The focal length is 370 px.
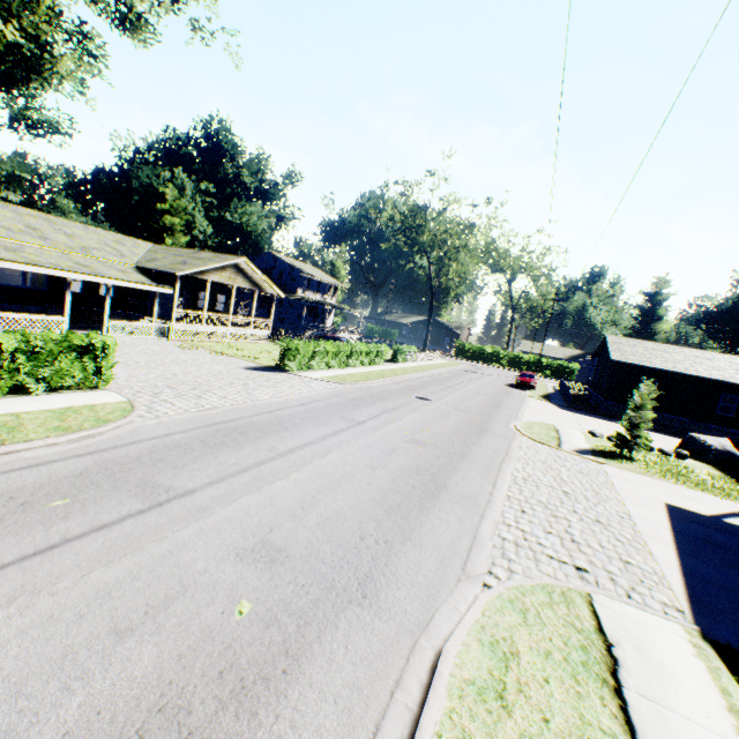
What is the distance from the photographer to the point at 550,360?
2424 inches

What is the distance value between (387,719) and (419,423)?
12.3 metres

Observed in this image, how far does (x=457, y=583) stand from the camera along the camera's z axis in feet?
20.0

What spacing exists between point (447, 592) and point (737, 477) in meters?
19.8

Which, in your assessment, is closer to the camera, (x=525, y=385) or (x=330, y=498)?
(x=330, y=498)

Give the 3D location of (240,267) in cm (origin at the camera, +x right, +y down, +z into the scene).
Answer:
(-1022, -811, 2933)

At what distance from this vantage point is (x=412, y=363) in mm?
40688

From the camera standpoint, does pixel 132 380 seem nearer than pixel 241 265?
Yes

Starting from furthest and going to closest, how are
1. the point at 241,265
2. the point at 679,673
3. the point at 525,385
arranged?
1. the point at 525,385
2. the point at 241,265
3. the point at 679,673

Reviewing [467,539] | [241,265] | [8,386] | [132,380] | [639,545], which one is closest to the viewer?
[467,539]

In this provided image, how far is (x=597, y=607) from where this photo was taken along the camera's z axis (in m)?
6.04

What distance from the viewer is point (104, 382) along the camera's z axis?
13.1m

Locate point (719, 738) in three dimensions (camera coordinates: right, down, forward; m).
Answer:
(3.99, 4.20, 4.21)

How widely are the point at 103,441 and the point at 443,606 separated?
8.21 metres

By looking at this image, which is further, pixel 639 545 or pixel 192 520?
pixel 639 545

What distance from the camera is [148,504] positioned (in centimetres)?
664

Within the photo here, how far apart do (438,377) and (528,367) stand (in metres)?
36.4

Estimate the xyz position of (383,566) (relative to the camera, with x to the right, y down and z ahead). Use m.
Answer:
(0.24, 3.28, 6.16)

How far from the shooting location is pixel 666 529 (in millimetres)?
9914

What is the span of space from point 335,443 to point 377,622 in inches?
261

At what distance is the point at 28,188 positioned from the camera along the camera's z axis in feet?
224

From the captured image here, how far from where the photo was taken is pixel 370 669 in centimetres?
435

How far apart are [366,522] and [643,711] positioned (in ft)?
15.0
